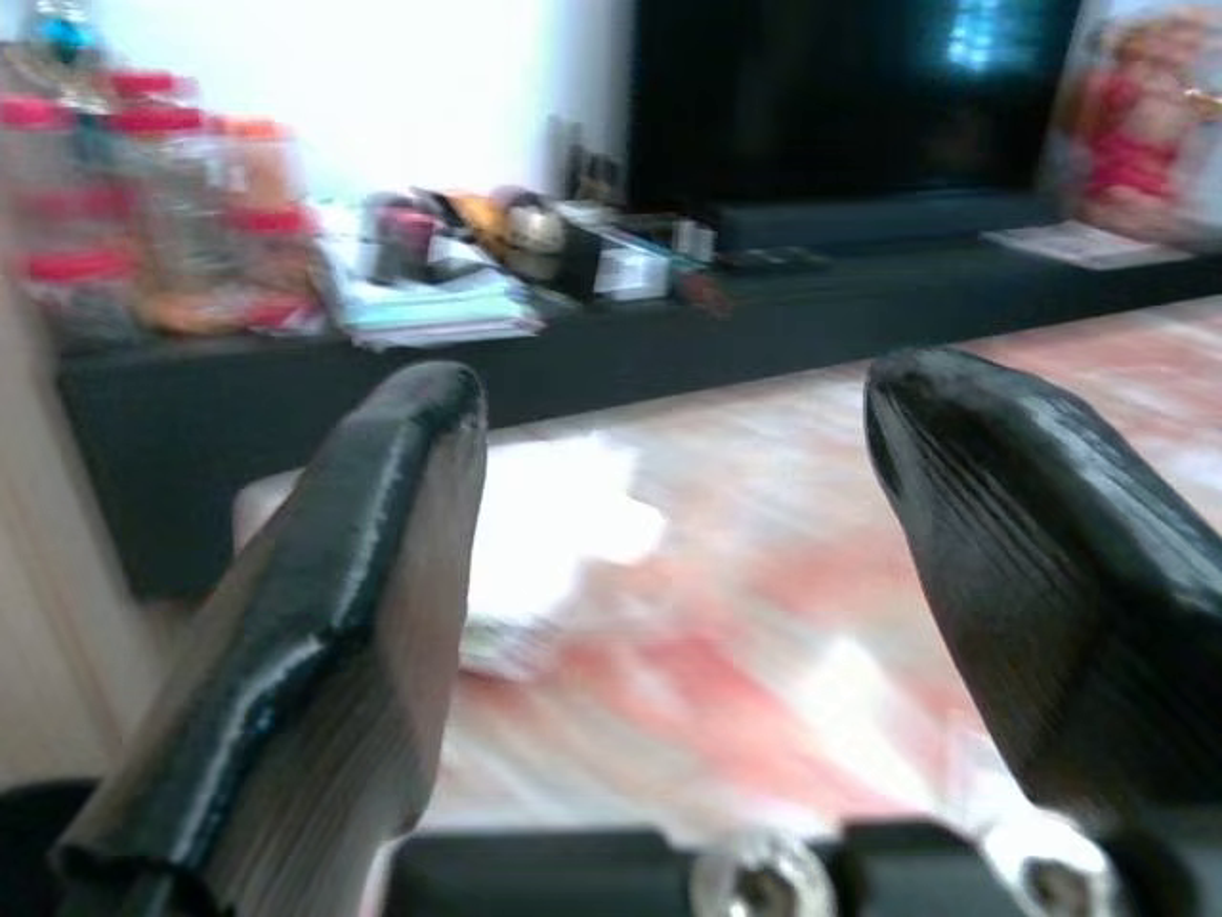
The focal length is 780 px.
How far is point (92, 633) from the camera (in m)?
0.85
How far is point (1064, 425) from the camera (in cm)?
6.9
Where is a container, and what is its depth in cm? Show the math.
Location: (83, 291)
Edges: (75, 252), (90, 350)
Size in the image = sqrt((90 - 75)^2 + (350 - 252)^2) = 99 px
True size ≈ 10.7 cm
Depth = focal length * true size / size in the image = 780 * 10.7 / 99 = 84.3 cm
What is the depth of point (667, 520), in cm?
33.4
